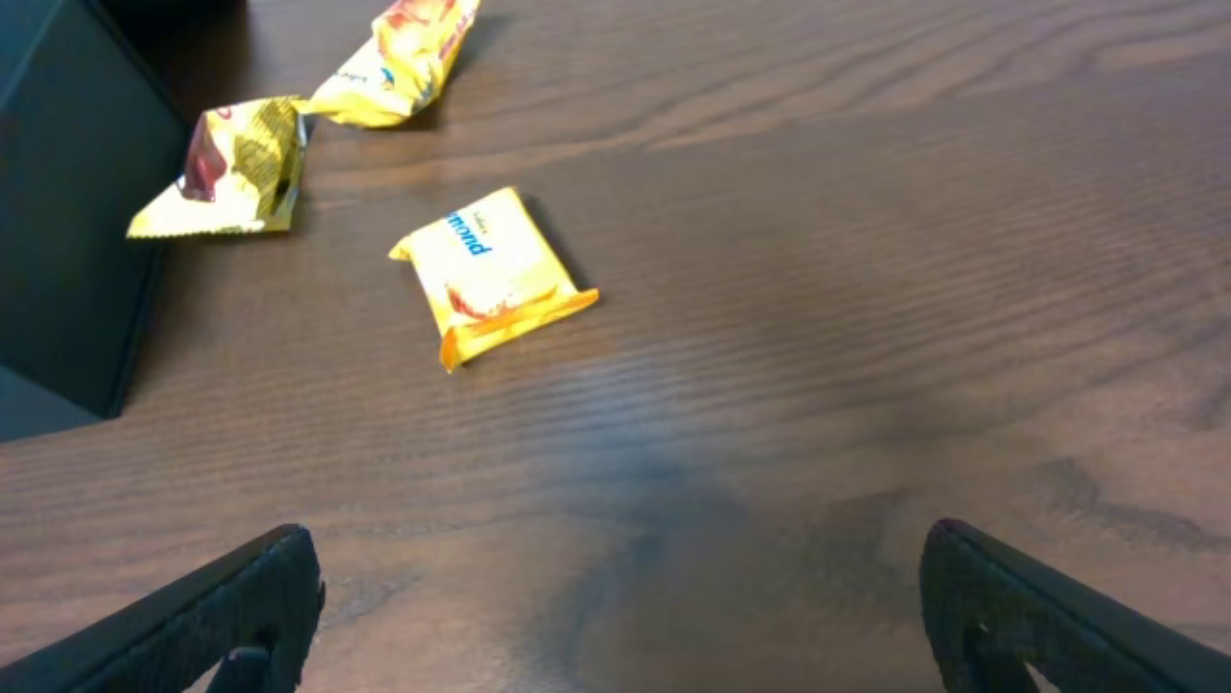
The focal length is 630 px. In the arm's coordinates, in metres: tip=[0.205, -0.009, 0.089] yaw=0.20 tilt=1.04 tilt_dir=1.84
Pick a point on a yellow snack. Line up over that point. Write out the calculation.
Yellow snack: at (233, 193)
Going straight down, the gripper lands at: (646, 668)
Offset right in the picture ~ -0.167 m
Offset up in the picture ~ 0.174 m
Picture right, in the arm's axes = (cos(yaw), sin(yaw)) = (cos(0.20), sin(0.20)) = (0.980, 0.199)
Picture up, in the arm's axes = (-sin(yaw), cos(yaw)) = (-0.199, 0.980)
Move = offset right * picture right + offset up * picture up = -0.167 * (0.980, 0.199) + 0.174 * (-0.199, 0.980) = (-0.198, 0.137) m
Target = tip + move = (0.205, -0.009) + (-0.198, 0.137) = (0.007, 0.128) m
Distance to move = sqrt((-0.198)**2 + 0.137**2) = 0.241 m
Lined up already (within 0.02 m)? 0.241 >= 0.02, so no
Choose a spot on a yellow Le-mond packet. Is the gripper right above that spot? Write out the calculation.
Yellow Le-mond packet: at (493, 278)
Going straight down, the gripper lands at: (646, 668)
Offset right in the picture ~ -0.051 m
Offset up in the picture ~ 0.125 m
Picture right, in the arm's axes = (cos(yaw), sin(yaw)) = (cos(0.20), sin(0.20)) = (0.980, 0.199)
Picture up, in the arm's axes = (-sin(yaw), cos(yaw)) = (-0.199, 0.980)
Move = offset right * picture right + offset up * picture up = -0.051 * (0.980, 0.199) + 0.125 * (-0.199, 0.980) = (-0.075, 0.112) m
Target = tip + move = (0.205, -0.009) + (-0.075, 0.112) = (0.130, 0.103) m
Distance to move = sqrt((-0.075)**2 + 0.112**2) = 0.135 m
Lined up (within 0.02 m)? 0.135 >= 0.02, so no
